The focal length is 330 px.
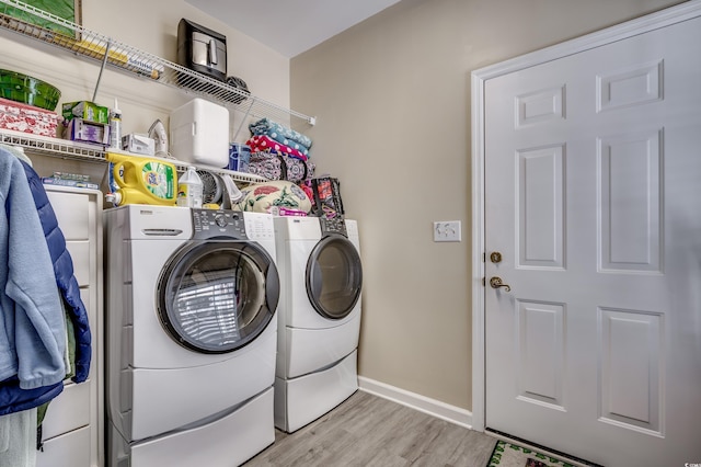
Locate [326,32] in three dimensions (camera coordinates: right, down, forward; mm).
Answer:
(-182, -1550, 2527)

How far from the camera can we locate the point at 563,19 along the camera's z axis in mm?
1641

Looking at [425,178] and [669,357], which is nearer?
[669,357]

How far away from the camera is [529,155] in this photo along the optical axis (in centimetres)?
173

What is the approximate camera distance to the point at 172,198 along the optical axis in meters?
1.56

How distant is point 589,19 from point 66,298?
2477 mm

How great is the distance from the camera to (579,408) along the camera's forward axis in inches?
62.7

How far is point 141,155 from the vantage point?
174 cm

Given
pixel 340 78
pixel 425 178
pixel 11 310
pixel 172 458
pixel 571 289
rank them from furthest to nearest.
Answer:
pixel 340 78, pixel 425 178, pixel 571 289, pixel 172 458, pixel 11 310

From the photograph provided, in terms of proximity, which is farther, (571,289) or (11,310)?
(571,289)

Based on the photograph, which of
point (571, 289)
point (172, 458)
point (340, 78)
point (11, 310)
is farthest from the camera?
point (340, 78)

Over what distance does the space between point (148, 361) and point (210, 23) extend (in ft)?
7.40

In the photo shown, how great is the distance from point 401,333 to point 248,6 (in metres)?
2.45

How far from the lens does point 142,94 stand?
2.01m

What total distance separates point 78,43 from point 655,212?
2899 mm

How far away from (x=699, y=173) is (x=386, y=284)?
1.62 meters

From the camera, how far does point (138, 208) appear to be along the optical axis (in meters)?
1.29

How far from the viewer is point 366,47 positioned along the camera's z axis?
2.38 metres

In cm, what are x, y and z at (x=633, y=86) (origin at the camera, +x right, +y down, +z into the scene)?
(128, -67, 148)

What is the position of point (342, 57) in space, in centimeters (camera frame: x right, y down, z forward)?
(-6, -135, 252)

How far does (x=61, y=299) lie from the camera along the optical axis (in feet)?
3.54

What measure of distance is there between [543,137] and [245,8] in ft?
6.89

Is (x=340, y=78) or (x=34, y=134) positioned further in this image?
(x=340, y=78)
